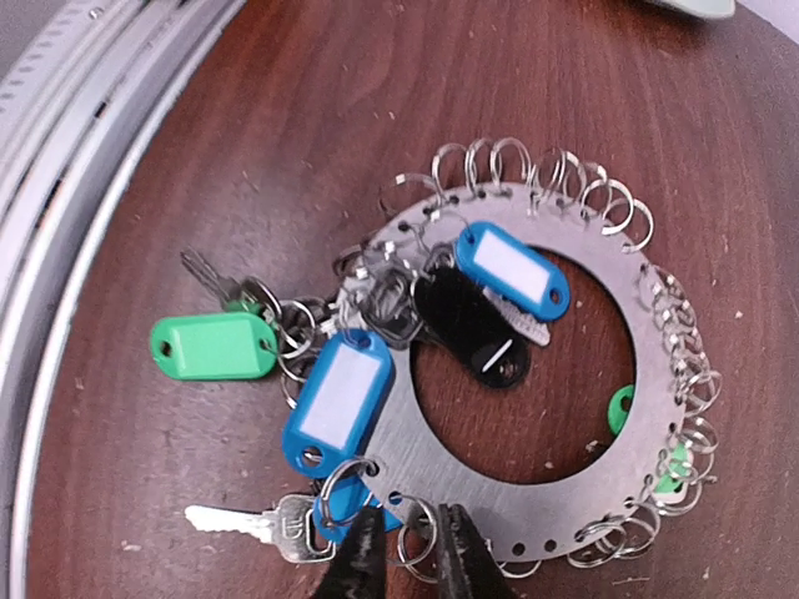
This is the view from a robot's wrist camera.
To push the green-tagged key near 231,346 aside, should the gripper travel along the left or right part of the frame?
left
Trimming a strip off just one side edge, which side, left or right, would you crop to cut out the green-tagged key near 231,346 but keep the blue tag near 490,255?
left
